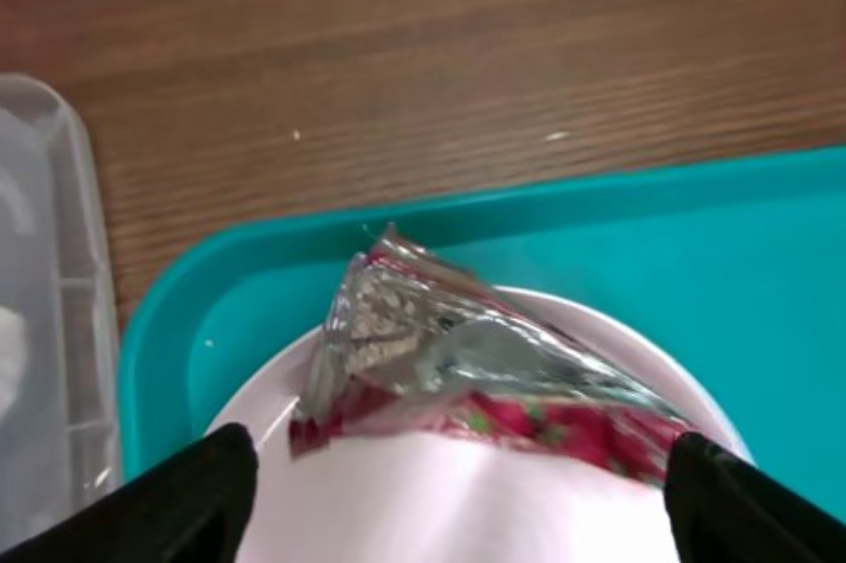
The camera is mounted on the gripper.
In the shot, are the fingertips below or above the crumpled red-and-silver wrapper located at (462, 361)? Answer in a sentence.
The fingertips appear below the crumpled red-and-silver wrapper located at (462, 361) in the shot.

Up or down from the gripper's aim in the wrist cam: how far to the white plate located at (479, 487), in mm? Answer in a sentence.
In the tool frame, the up-or-down offset from the tool line to the white plate located at (479, 487) is 72 millimeters down.

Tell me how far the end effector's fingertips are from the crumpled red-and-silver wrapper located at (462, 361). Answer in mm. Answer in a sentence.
The separation between the fingertips and the crumpled red-and-silver wrapper located at (462, 361) measures 58 millimeters.

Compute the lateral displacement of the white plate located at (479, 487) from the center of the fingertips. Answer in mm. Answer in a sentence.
Compared with the fingertips, the white plate located at (479, 487) sits off to the side by 6 millimeters right.

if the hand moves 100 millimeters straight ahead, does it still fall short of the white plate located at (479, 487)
Nope.

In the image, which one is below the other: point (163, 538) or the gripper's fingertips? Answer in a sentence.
In the image, point (163, 538) is below the gripper's fingertips.

